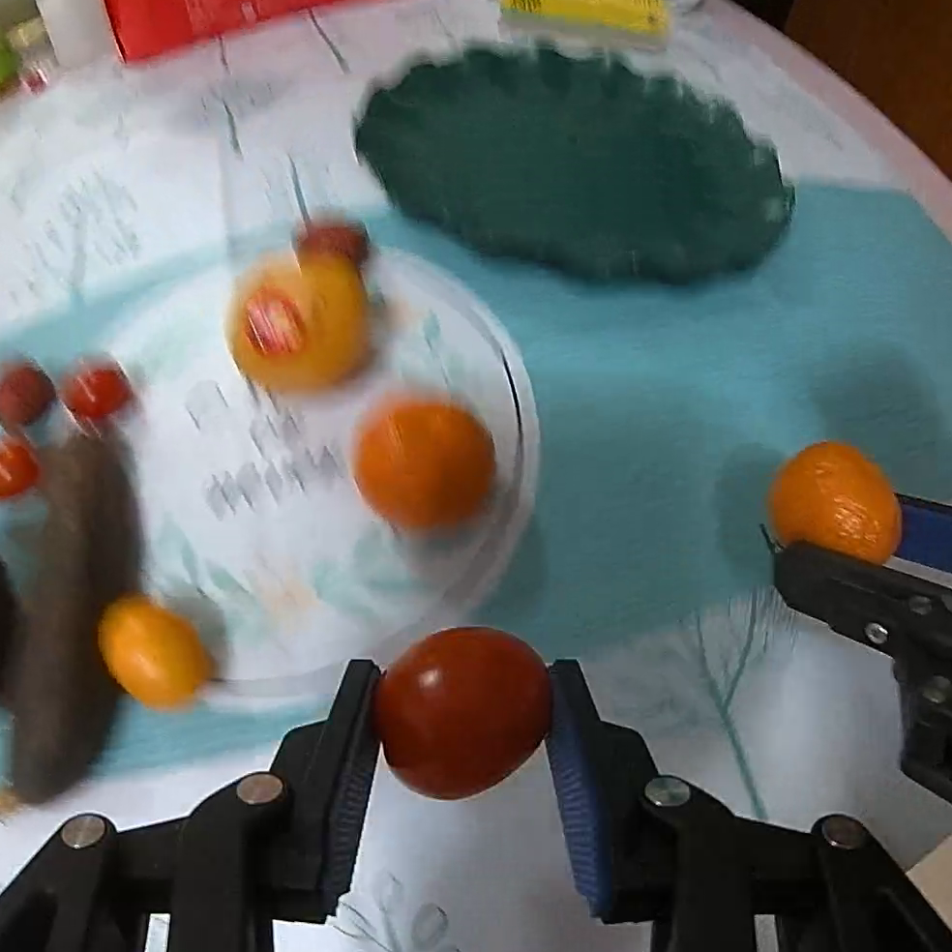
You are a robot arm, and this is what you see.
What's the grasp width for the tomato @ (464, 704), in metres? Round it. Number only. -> 0.03
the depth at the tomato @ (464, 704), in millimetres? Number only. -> 101
